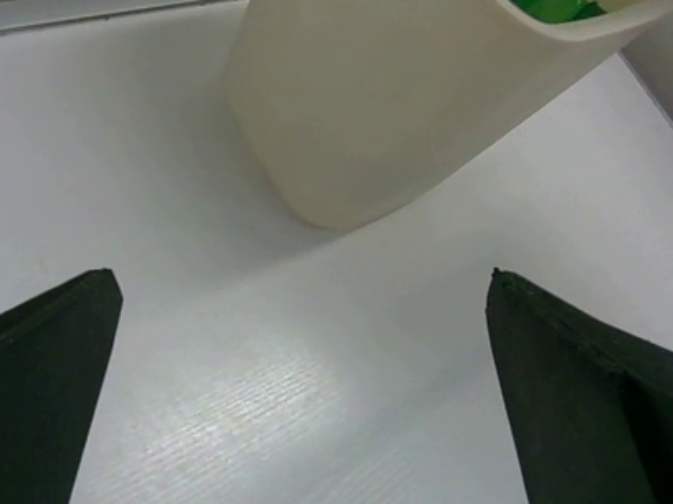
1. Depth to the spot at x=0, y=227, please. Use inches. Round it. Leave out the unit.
16
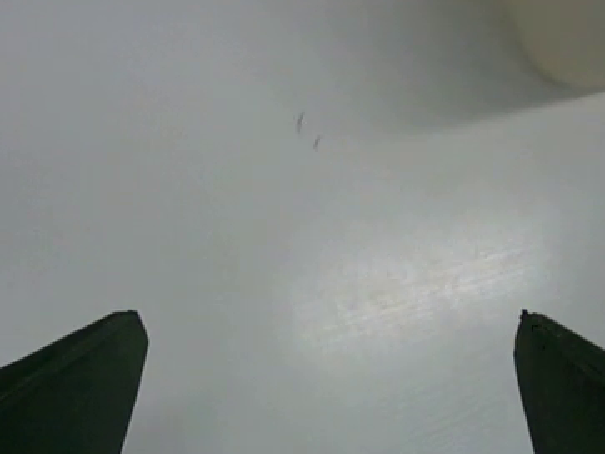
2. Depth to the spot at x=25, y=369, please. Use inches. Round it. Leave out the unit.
4
